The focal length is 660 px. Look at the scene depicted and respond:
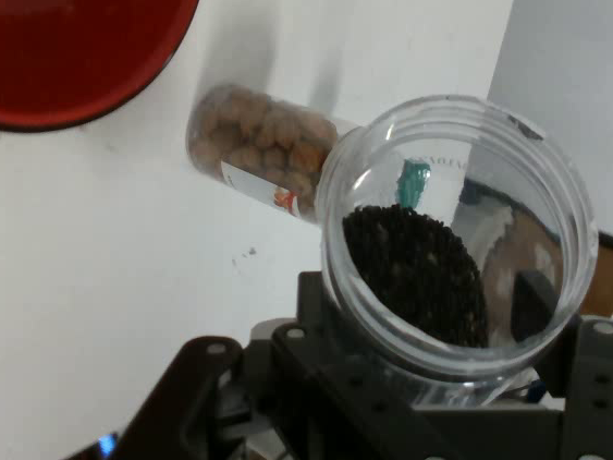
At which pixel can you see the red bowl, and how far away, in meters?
(68,39), 0.294 meters

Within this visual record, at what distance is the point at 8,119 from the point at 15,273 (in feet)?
0.415

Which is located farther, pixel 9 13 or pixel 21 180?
pixel 21 180

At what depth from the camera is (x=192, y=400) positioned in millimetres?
119

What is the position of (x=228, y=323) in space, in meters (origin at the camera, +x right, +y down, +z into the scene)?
(-0.062, 0.074, 0.522)

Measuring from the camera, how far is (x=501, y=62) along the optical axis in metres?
0.942

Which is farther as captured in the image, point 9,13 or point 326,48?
point 326,48

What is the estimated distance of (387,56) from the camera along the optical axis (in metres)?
0.566

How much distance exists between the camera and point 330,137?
366mm

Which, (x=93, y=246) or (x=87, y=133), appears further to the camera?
(x=93, y=246)

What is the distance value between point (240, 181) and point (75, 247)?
0.100 m

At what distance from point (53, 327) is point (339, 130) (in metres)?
0.198

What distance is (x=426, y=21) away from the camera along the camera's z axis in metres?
0.597

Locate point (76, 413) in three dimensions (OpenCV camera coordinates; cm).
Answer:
(-14.5, 11.6, 42.4)

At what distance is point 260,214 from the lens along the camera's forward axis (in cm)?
50.3

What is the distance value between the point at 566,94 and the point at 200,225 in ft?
2.093

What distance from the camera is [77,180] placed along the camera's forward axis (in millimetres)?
360

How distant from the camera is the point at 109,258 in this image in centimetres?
39.8
